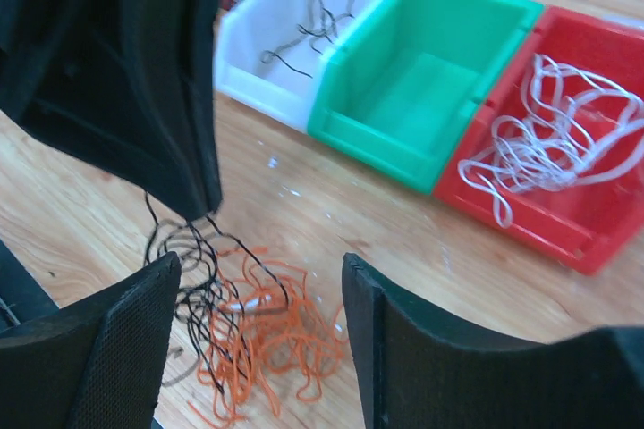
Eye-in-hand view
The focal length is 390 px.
The remaining forward travel before the fingers are even with the red rectangular bin at (603,45) is 0.216 m.
Distance from the fingertips to the green rectangular bin at (416,67): 0.340 m.
With the gripper as reference, the red rectangular bin at (603,45) sits to the right.
